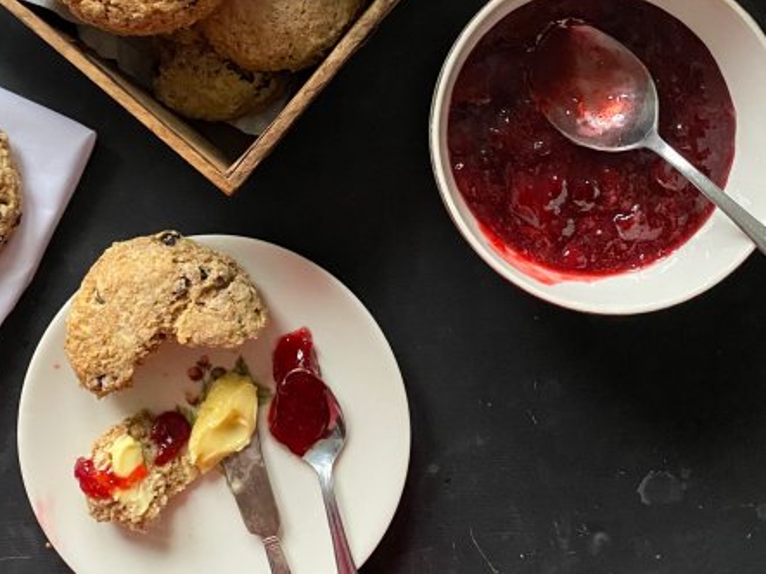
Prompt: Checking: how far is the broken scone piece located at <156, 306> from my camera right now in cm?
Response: Approx. 63.6 cm

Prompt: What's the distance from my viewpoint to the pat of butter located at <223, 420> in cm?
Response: Approx. 66.1 cm

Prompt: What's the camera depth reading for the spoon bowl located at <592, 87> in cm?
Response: Approx. 63.3 cm

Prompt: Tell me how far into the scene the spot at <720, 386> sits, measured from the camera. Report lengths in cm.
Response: Approx. 69.4 cm

